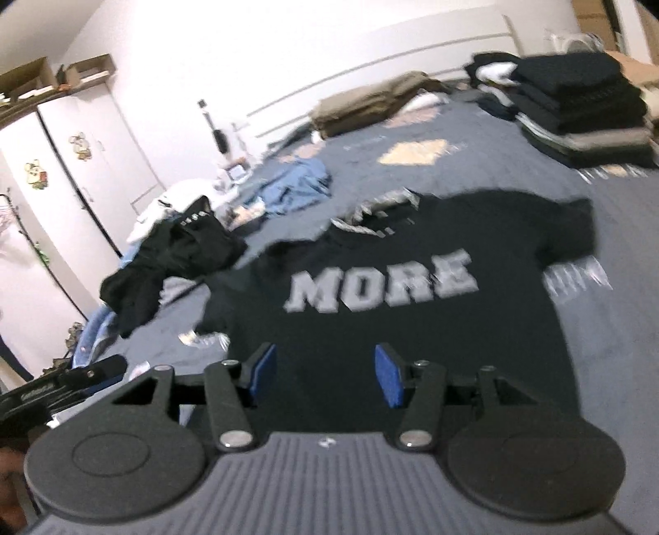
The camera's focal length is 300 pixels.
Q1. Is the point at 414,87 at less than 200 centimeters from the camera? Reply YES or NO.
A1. YES

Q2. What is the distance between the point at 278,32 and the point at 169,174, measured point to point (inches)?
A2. My estimate is 60.3 inches.

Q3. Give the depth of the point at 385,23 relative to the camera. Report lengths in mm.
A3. It's about 1247 millimeters away.

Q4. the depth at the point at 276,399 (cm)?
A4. About 33.3 centimeters.

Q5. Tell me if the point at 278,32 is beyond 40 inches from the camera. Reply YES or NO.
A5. YES

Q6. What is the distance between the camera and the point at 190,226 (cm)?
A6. It's 75.6 centimeters away.

